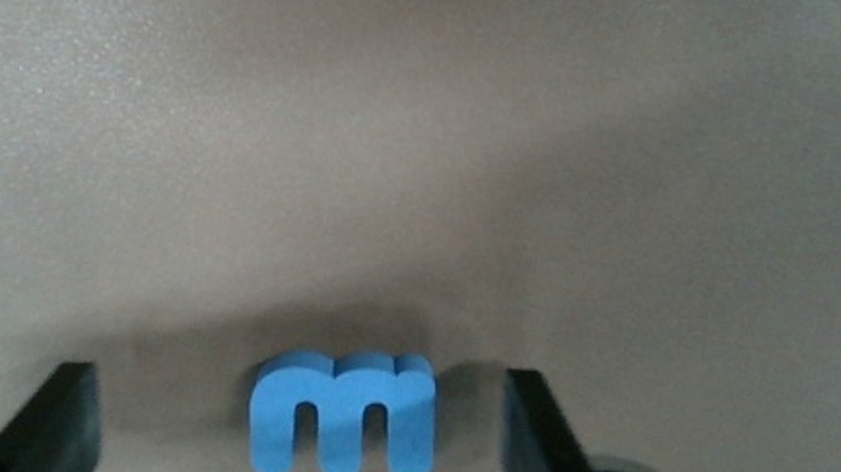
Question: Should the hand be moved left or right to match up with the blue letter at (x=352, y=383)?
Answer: right

